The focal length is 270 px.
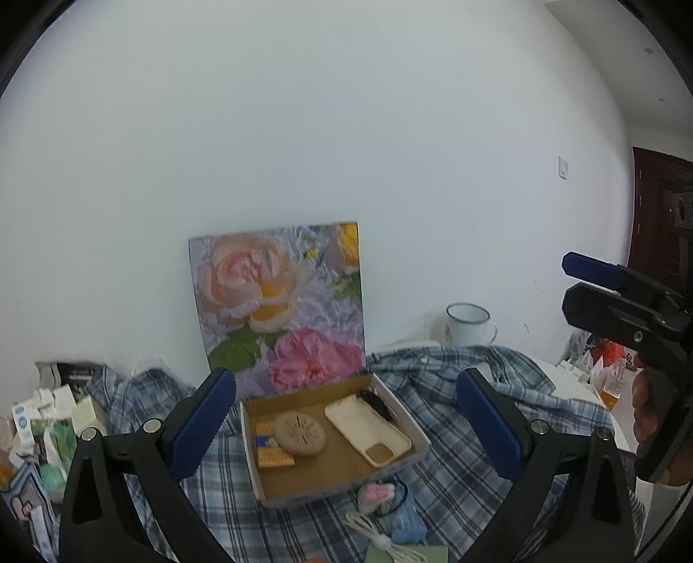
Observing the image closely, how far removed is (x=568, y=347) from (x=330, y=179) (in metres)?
1.69

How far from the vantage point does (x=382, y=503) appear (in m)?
0.24

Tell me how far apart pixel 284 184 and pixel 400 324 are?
0.40 m

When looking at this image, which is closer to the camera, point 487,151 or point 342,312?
point 342,312

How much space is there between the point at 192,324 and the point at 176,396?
136 mm

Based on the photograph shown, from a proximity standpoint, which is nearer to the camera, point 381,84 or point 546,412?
point 546,412

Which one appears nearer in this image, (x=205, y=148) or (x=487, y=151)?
(x=205, y=148)

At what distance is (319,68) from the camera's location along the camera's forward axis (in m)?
0.38

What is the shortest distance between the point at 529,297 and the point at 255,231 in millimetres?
919

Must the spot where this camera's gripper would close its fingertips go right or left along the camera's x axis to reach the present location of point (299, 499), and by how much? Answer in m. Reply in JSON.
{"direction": "left", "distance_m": 0.056}

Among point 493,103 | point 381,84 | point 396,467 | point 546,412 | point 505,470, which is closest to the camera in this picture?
point 505,470

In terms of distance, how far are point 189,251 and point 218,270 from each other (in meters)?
0.06

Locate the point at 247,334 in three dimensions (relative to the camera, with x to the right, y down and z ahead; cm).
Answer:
(-16.9, 7.4, 43.2)

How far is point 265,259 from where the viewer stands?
1.392 ft

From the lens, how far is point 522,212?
2.230 feet

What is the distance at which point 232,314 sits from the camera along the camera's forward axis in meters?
0.42

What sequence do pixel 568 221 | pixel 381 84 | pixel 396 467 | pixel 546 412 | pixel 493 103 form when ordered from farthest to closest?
1. pixel 568 221
2. pixel 493 103
3. pixel 381 84
4. pixel 546 412
5. pixel 396 467

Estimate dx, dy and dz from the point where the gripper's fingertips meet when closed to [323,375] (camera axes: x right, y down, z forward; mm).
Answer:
(-43, 120, 350)

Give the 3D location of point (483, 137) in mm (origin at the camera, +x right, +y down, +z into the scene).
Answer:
(360, -409, 550)

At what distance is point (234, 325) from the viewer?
0.42 meters

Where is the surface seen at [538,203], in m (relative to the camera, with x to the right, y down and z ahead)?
(0.658, -0.304, 0.704)

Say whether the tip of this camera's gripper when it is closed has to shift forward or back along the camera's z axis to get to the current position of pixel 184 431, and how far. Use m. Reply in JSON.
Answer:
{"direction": "back", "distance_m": 0.066}

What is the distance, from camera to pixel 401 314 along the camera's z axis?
605 millimetres

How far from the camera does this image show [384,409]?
0.40 m

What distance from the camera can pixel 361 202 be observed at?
1.600 ft

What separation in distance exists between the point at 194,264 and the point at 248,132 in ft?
0.80

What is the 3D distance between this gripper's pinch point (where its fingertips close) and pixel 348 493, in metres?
0.27
